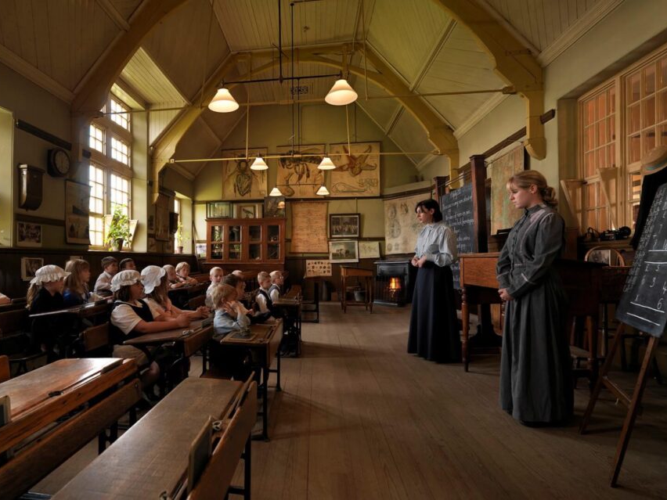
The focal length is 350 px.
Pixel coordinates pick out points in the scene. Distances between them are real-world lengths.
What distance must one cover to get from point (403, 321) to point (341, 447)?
4.90 m

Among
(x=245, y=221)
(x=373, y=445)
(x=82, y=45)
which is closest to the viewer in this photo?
(x=373, y=445)

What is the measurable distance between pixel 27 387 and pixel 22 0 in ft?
17.5

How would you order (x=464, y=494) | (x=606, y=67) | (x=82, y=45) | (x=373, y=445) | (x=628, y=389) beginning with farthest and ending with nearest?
(x=82, y=45) → (x=606, y=67) → (x=628, y=389) → (x=373, y=445) → (x=464, y=494)

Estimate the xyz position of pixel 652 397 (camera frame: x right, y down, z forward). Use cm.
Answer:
(267, 124, 295)

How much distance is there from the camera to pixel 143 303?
292 centimetres

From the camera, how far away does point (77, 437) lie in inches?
46.5

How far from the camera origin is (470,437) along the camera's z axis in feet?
7.53

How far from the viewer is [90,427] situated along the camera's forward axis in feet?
4.08

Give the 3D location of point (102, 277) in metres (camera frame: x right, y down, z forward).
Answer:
(-3.39, 0.40, 4.99)

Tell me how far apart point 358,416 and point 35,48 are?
20.4 feet

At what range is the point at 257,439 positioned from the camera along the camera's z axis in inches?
89.6

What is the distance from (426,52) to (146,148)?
258 inches

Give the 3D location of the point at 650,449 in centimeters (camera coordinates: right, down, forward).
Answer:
(192, 121, 214)

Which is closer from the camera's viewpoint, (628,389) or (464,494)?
(464,494)

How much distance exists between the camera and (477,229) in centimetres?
469

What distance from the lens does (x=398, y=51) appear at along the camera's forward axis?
7593 millimetres

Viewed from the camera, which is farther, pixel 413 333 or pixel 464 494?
pixel 413 333

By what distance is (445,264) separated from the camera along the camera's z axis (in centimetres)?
399

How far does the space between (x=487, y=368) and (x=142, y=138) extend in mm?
8543

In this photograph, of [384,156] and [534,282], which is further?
[384,156]

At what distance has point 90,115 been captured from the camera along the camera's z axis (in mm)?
5730

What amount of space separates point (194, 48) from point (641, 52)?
25.4 feet
